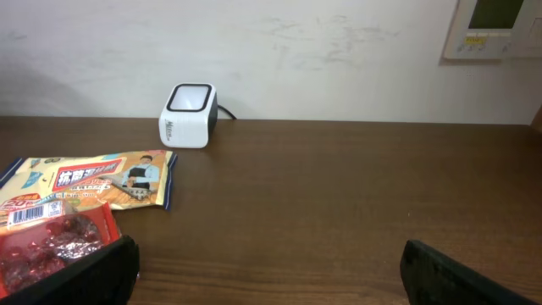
(1) If a photographer sorted just the red snack packet at 42,246 and the white barcode scanner at 189,115 into near and far layers, would the white barcode scanner at 189,115 go in the background or the foreground?
Solution: the background
(2) If the white barcode scanner at 189,115 is ranked as more distant from the camera than the red snack packet at 42,246, is that ranking correct or wrong?
Solution: correct
(3) If this photo were printed on thin paper and held up to a light, would the white barcode scanner at 189,115 look to the left or right of the red snack packet at 42,246 when seen from the front?
Solution: right
(4) Which way do you tap the white barcode scanner at 189,115, left or right in this view, to open the gap between it and the red snack packet at 42,246?
Solution: right
